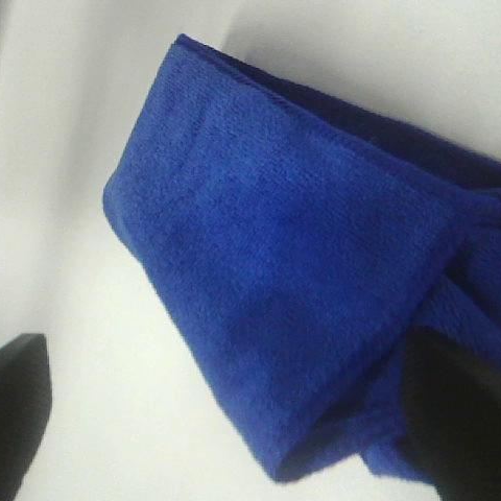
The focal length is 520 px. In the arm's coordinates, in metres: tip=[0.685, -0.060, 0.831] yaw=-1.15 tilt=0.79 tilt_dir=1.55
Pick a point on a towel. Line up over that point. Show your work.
Towel: at (302, 227)
Going straight down, the gripper lands at: (307, 337)
Gap right in the picture ~ -0.007 m
Gap up in the picture ~ 0.031 m
Picture right, in the arm's axes = (cos(yaw), sin(yaw)) = (cos(-1.15), sin(-1.15)) = (0.408, -0.913)
Picture up, in the arm's axes = (-sin(yaw), cos(yaw)) = (0.913, 0.408)
Move = gap right * picture right + gap up * picture up = -0.007 * (0.408, -0.913) + 0.031 * (0.913, 0.408) = (0.025, 0.019) m
Target = tip + move = (0.685, -0.060) + (0.025, 0.019) = (0.710, -0.041) m
Distance to move = sqrt(0.025**2 + 0.019**2) = 0.031 m
Lined up to begin with (within 0.02 m)? 0.031 >= 0.02, so no
